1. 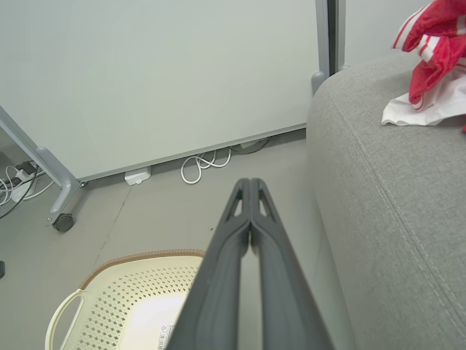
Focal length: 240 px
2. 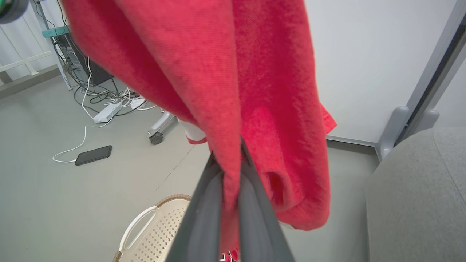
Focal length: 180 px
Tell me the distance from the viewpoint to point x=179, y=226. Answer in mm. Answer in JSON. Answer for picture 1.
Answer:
{"answer_mm": 716}
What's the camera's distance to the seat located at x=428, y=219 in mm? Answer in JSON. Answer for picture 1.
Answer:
{"answer_mm": 176}
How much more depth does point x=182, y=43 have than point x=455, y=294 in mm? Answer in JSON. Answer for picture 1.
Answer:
{"answer_mm": 481}
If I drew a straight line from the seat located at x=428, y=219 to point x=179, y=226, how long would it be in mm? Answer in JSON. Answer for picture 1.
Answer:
{"answer_mm": 636}
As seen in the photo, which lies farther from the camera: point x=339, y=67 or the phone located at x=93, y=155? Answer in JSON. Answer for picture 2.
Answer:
{"answer": "phone located at x=93, y=155"}
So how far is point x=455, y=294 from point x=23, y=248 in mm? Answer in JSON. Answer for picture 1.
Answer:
{"answer_mm": 1146}
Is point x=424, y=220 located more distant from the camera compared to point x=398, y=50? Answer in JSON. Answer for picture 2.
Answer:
{"answer": false}
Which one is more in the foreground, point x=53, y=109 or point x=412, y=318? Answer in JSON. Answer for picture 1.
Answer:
{"answer": "point x=412, y=318"}
